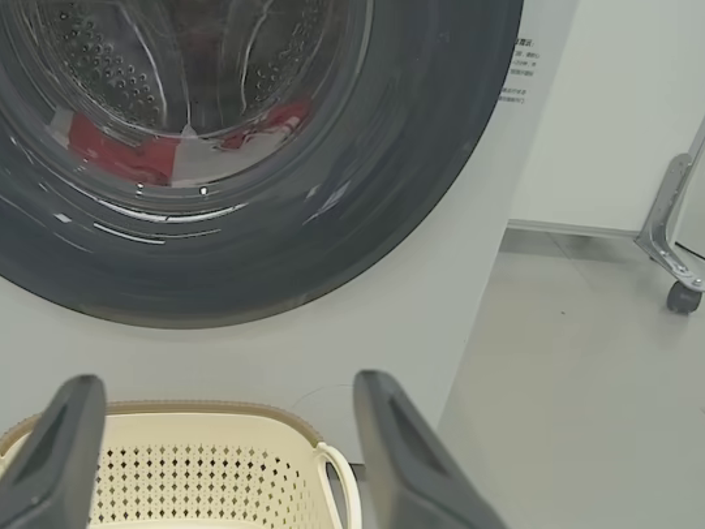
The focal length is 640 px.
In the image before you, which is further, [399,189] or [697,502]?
[697,502]

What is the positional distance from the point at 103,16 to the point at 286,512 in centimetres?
44.3

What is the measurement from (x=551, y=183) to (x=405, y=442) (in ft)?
3.830

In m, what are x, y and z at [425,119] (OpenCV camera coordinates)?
(0.048, -0.097, 0.457)

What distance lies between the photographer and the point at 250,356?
572 millimetres

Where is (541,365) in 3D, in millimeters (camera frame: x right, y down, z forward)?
(255, 143, 953)

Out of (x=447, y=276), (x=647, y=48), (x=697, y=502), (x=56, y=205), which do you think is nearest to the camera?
(x=56, y=205)

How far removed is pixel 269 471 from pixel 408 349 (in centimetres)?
16.4

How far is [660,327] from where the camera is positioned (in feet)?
3.631

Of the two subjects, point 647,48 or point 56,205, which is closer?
point 56,205

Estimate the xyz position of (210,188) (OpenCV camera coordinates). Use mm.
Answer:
(-112, -59, 504)

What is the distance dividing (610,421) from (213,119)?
2.081 feet

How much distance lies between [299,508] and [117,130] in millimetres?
354

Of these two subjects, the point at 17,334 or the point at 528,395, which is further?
the point at 528,395

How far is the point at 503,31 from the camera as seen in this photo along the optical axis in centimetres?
42.5

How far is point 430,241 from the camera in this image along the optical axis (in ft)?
1.773

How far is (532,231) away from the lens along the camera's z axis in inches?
53.30

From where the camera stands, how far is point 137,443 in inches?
20.95

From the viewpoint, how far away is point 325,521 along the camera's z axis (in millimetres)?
493

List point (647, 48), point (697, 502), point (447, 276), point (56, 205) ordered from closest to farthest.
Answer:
point (56, 205) → point (447, 276) → point (697, 502) → point (647, 48)

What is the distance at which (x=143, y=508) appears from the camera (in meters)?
0.553

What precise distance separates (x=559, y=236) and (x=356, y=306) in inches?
34.87

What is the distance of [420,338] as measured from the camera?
0.590 m
